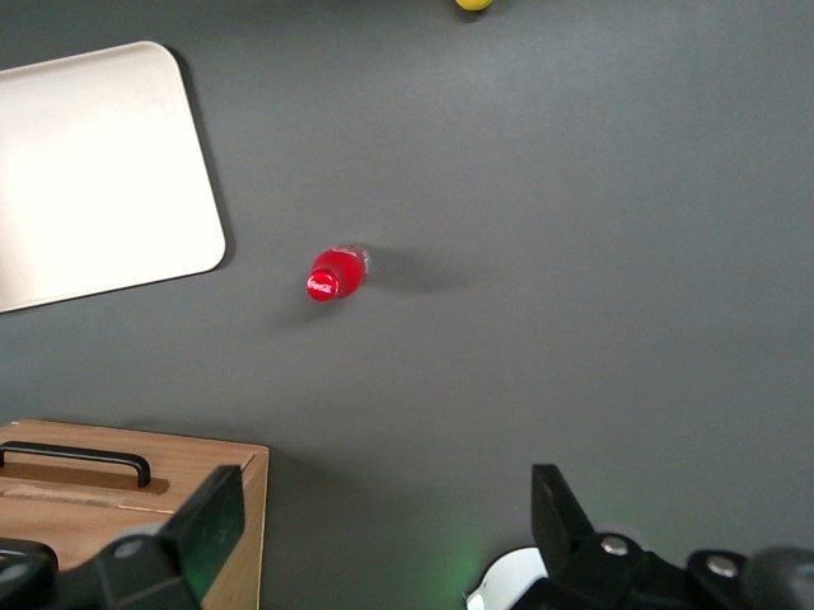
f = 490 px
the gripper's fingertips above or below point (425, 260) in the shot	Below
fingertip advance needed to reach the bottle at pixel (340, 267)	13.0in
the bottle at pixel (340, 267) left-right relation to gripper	Left
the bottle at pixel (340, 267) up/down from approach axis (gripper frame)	Up 1.9in
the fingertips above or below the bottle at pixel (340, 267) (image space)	Below
